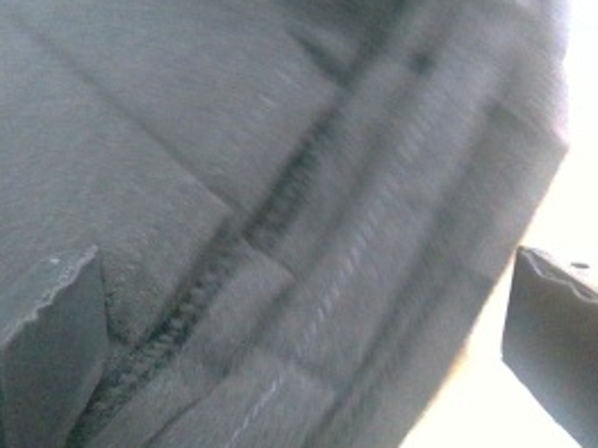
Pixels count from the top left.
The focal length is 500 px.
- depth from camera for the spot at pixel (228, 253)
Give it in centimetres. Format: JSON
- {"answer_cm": 12.2}
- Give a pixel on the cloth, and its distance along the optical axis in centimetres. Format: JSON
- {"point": [123, 142], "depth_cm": 13.8}
